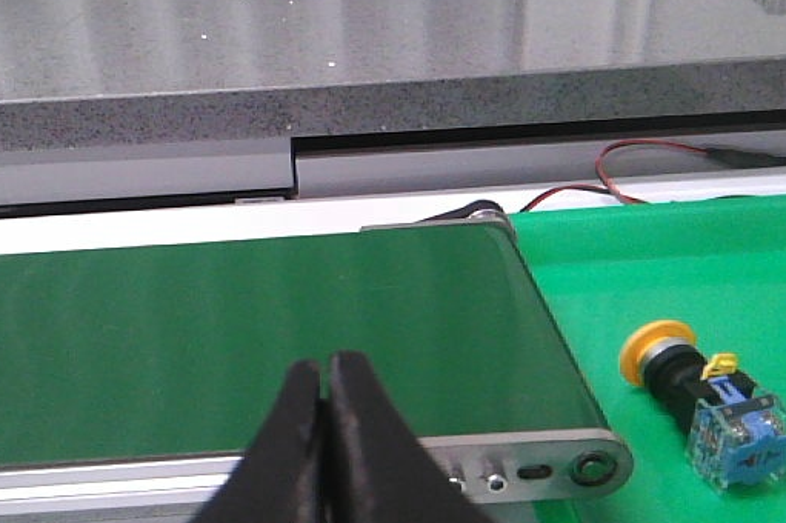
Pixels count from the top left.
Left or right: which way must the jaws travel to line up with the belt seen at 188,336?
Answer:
My answer: left.
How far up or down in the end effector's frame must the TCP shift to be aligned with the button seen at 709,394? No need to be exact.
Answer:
It's 10 centimeters down.
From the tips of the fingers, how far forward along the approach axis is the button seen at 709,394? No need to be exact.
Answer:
About 15 centimeters, forward only.
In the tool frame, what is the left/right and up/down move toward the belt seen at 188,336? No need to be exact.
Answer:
Move 5 centimeters left and 8 centimeters down.
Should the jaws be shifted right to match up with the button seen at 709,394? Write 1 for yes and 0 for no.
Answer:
1
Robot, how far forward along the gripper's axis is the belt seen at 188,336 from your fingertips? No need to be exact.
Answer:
I'd say 16 centimeters.
